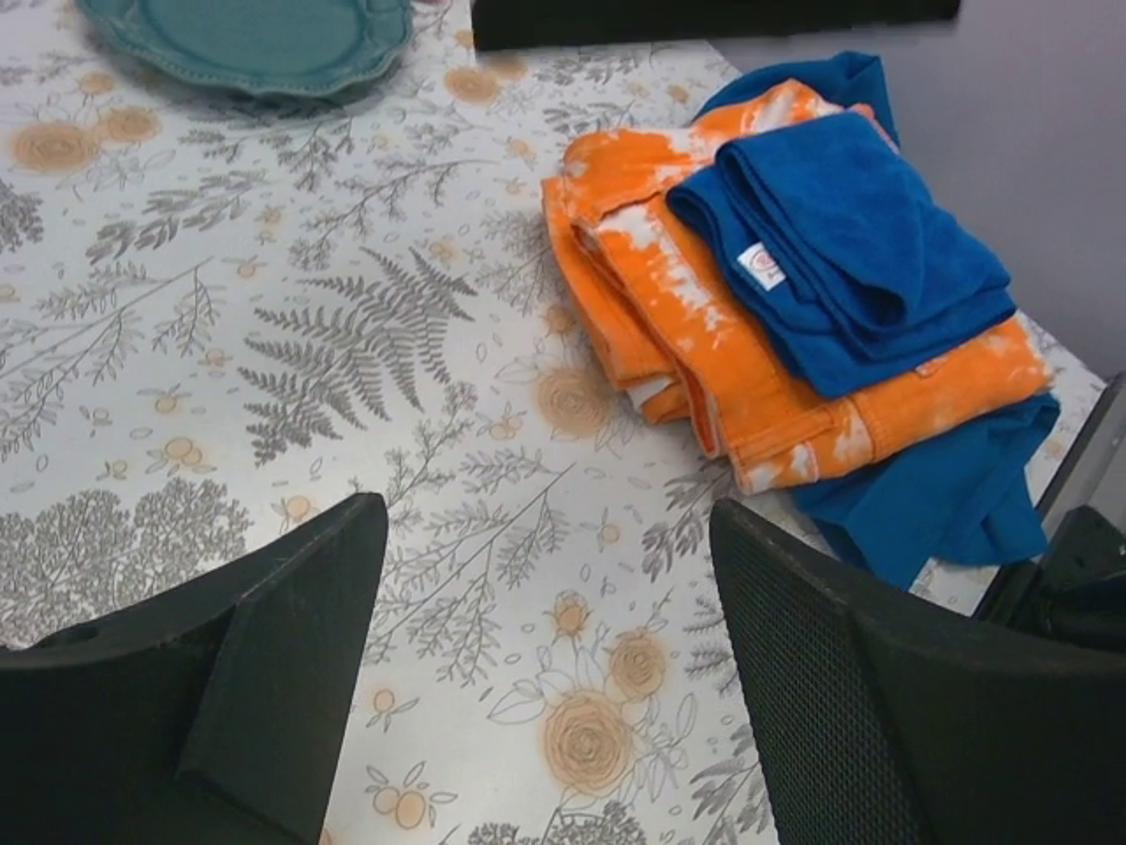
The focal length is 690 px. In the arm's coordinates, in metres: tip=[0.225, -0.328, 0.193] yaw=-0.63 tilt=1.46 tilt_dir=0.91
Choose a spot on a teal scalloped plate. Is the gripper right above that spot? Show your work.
Teal scalloped plate: pixel (294, 48)
Where the gripper would land: (427, 687)
Offset right in the image ≈ -0.132 m
Offset up in the image ≈ 0.384 m
Image right, in the arm's axes = (cos(yaw), sin(yaw)) = (cos(-0.63), sin(-0.63)) = (0.808, -0.589)
Image up, in the arm's axes = (-sin(yaw), cos(yaw)) = (0.589, 0.808)
Move = offset right · image right + offset up · image up = -0.132 · (0.808, -0.589) + 0.384 · (0.589, 0.808) = (0.120, 0.388) m
New position = tip + move = (0.225, -0.328) + (0.120, 0.388) = (0.345, 0.060) m
Length of the move = √(0.120² + 0.388²) = 0.406 m
Lined up (within 0.02 m)? 0.406 ≥ 0.02, so no
